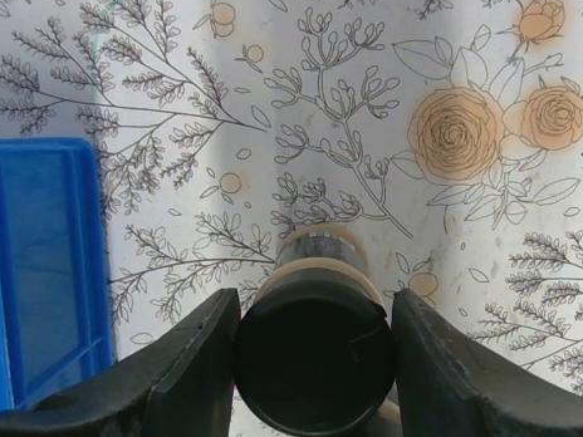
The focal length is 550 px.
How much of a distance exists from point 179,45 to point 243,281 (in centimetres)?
10.3

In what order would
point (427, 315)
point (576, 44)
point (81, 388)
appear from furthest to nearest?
point (576, 44) → point (427, 315) → point (81, 388)

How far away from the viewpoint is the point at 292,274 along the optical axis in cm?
14.4

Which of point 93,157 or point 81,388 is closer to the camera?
point 81,388

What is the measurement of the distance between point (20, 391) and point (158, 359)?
0.346 ft

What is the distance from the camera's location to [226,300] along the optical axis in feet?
0.42

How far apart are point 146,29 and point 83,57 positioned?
29mm

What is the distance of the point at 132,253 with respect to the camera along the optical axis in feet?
0.80

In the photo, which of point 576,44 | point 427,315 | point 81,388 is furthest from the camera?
point 576,44

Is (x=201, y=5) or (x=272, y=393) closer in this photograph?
(x=272, y=393)

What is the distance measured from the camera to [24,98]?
9.36 inches

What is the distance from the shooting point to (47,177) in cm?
20.3

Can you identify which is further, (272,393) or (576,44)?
(576,44)

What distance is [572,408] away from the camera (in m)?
0.06

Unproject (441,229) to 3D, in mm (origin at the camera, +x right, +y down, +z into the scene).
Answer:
(64, 5, 230)

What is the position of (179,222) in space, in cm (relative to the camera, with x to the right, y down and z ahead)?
(-4.9, 0.2, 23.9)

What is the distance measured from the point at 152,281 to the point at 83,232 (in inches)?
1.43

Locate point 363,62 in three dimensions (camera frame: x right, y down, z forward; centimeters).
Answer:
(3.0, -6.4, 22.3)

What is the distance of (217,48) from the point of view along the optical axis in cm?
22.8

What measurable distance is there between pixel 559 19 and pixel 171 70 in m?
0.16

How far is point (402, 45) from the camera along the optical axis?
0.725ft

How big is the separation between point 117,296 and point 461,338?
18.3cm

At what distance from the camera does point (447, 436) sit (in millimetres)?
80
